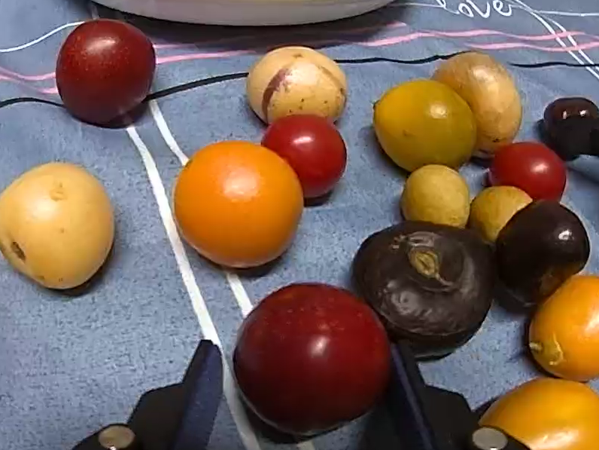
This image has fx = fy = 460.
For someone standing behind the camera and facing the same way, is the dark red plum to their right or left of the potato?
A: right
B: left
A

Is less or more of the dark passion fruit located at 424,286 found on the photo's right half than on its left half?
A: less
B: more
B

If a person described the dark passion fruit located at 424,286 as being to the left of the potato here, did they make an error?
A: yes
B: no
A

